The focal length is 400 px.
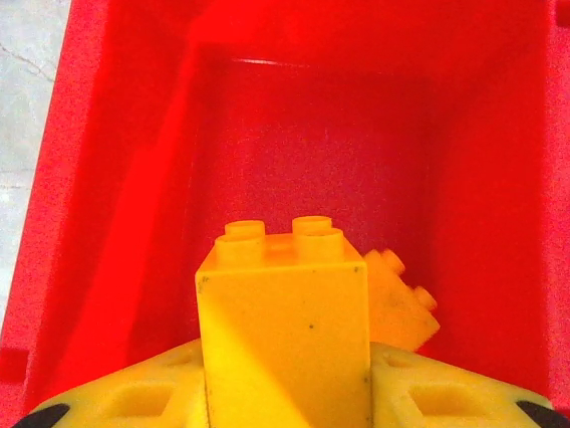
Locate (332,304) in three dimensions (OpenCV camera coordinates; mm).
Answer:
(9, 16, 70)

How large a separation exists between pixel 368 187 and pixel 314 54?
5.8 centimetres

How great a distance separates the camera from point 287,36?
152mm

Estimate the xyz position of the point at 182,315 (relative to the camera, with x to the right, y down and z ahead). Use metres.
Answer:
(-0.039, 0.039, 0.151)

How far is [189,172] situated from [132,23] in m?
0.06

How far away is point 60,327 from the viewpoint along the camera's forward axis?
8.7cm

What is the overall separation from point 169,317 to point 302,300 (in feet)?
0.29

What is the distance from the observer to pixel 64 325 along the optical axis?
0.291 ft

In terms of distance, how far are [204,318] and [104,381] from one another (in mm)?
22

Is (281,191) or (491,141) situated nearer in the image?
(491,141)

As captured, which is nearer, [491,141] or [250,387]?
[250,387]

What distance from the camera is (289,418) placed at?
0.238ft

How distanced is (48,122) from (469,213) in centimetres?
11.8

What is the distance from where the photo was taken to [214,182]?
16.0 centimetres

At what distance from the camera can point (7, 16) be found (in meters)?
0.18

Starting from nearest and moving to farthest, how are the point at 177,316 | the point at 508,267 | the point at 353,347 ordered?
the point at 353,347
the point at 508,267
the point at 177,316

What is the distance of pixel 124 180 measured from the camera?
0.11 m

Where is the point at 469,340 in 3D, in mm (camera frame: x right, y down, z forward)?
(52, 36, 111)

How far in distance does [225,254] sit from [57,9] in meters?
0.18

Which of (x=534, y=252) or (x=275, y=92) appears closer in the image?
(x=534, y=252)

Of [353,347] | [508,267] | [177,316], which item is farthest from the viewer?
[177,316]

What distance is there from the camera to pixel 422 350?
0.13m

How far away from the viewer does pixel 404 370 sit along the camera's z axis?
7.3cm
